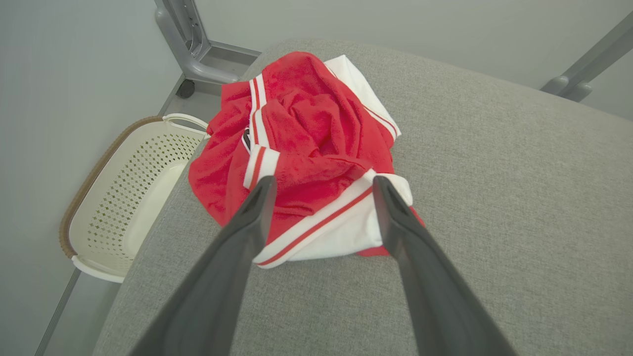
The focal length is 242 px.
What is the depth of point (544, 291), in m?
0.195
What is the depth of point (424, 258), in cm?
6.9
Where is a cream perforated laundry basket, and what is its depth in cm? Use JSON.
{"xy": [123, 198], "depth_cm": 49.0}
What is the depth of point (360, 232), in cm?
16.3
